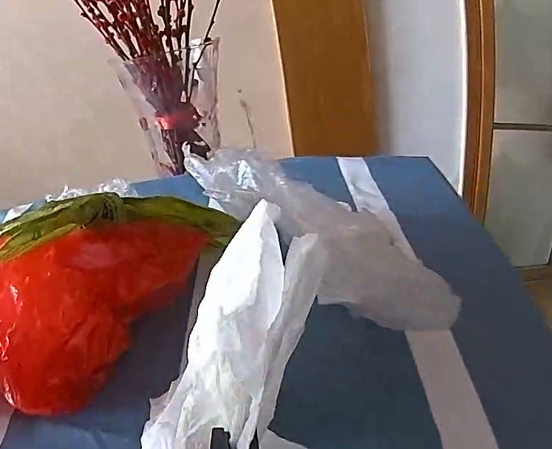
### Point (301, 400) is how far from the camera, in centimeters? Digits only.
22.0

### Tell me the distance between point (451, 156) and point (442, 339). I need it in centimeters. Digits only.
75.7

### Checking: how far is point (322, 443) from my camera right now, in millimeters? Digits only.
195

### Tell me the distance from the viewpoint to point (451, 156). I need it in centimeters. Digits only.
91.9

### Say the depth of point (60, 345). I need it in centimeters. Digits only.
20.9

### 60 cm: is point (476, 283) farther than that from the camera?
No

